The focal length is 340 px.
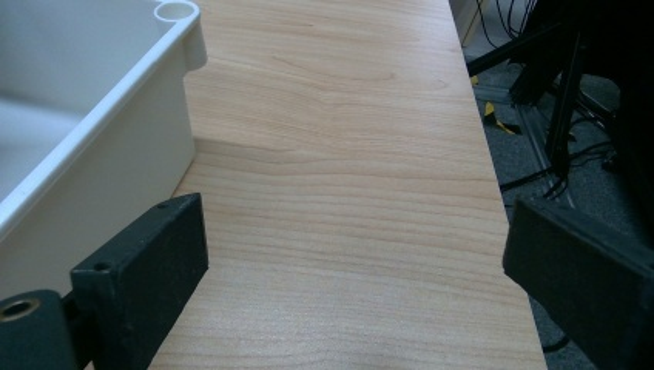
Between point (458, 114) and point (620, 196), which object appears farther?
point (620, 196)

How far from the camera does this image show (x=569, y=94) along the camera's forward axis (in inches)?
39.52

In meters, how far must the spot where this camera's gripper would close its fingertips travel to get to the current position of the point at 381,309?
0.066

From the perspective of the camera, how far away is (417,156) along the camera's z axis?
0.694 ft

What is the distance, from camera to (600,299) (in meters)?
0.063

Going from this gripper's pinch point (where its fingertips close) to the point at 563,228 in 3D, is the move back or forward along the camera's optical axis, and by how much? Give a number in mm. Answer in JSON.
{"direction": "back", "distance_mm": 41}

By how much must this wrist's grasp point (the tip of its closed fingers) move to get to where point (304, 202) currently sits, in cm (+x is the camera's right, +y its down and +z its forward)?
(-2.1, 0.3, 7.1)

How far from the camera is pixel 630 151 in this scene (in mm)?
1024

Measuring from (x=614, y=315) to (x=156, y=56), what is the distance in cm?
14.9

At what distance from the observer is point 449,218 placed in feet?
0.609

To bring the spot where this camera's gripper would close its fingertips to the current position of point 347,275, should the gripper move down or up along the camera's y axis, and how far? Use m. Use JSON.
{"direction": "down", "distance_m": 0.037}

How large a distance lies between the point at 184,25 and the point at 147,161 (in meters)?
0.058

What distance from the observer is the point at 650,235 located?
1.011 metres

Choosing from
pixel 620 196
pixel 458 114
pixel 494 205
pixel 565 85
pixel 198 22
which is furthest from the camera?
pixel 620 196

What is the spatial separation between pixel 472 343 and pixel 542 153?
123.6cm

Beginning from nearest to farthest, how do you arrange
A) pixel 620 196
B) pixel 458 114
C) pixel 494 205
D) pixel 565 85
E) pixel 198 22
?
pixel 198 22 < pixel 494 205 < pixel 458 114 < pixel 565 85 < pixel 620 196

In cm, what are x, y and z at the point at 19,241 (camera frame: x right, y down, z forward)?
(-8.1, 1.5, 8.8)

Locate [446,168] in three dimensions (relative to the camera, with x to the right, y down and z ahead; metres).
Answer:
(0.074, -0.010, 0.208)

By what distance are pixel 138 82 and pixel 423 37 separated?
260 mm

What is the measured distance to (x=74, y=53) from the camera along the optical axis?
177 millimetres

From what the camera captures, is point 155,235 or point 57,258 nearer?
point 155,235

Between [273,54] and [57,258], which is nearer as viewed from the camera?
[57,258]

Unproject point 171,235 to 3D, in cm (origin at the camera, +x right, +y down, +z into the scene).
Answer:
(-3.5, 1.1, 7.6)

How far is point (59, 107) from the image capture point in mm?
205

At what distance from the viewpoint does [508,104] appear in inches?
52.20

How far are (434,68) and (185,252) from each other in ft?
0.833

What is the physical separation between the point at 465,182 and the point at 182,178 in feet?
0.539
